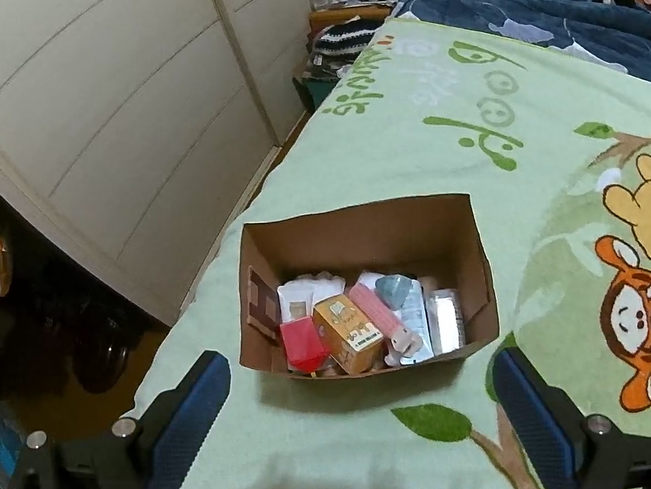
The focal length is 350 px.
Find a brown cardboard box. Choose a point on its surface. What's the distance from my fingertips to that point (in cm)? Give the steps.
Where the fingertips would meet: at (361, 346), depth ≈ 13.1 cm
Brown cardboard box: at (348, 332), depth ≈ 37.7 cm
Ahead = object depth - fingertip depth = 37.7 - 13.1 = 24.6 cm
Right of the fingertips ≈ -1.6 cm
Down from the fingertips ≈ 4.9 cm
Straight-line distance = √(ahead² + right² + down²) = √(24.6² + (-1.6)² + 4.9²) = 25.1 cm
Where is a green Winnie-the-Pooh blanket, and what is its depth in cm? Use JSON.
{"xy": [643, 239], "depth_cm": 44.3}
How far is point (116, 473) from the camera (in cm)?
5.3
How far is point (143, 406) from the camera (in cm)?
41.0
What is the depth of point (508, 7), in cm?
93.0
